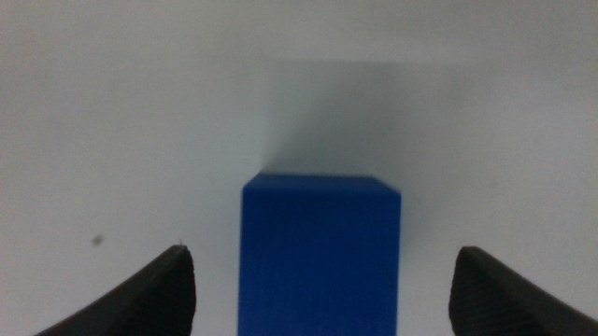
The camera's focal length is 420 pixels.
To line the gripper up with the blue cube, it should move 0.1 centimetres to the right and 0.5 centimetres up.
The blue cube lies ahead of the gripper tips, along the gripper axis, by 0.8 centimetres.
